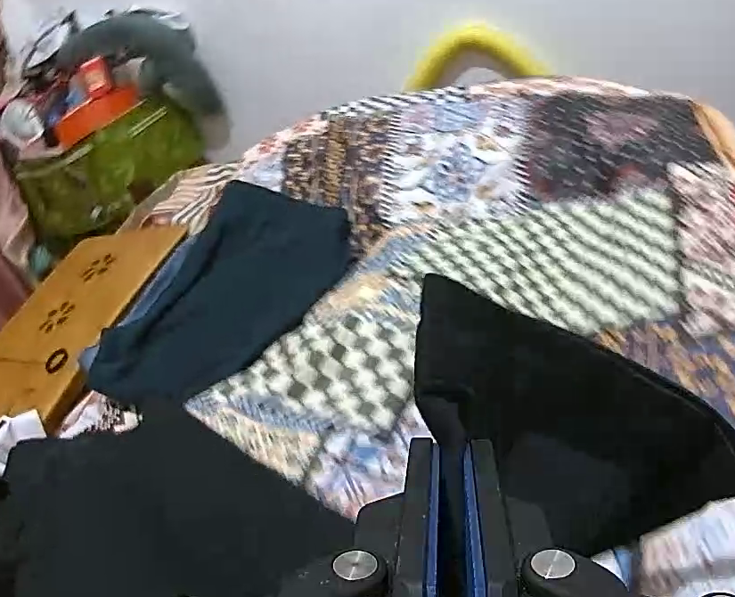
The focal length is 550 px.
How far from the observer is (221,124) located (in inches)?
72.74

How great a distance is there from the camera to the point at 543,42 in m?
1.343

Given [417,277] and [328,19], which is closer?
[417,277]

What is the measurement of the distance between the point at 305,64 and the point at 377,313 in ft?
4.550

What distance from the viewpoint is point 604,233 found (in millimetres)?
535

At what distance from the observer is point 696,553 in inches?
9.11

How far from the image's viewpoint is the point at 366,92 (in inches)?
63.63

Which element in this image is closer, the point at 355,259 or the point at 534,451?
the point at 534,451

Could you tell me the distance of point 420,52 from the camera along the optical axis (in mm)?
1479

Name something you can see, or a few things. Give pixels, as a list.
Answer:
- black pants [575,410]

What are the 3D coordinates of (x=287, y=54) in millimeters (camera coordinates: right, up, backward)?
(-269, 762, -1608)

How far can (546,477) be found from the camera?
0.129 meters

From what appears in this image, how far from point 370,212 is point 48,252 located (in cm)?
158.6

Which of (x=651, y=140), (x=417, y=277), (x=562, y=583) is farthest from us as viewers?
(x=651, y=140)

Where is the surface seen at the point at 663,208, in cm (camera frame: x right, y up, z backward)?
(30.0, 9.6, -50.4)

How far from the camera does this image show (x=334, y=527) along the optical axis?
28.7 cm

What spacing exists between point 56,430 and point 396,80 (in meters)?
1.319

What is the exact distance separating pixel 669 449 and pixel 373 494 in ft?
0.816
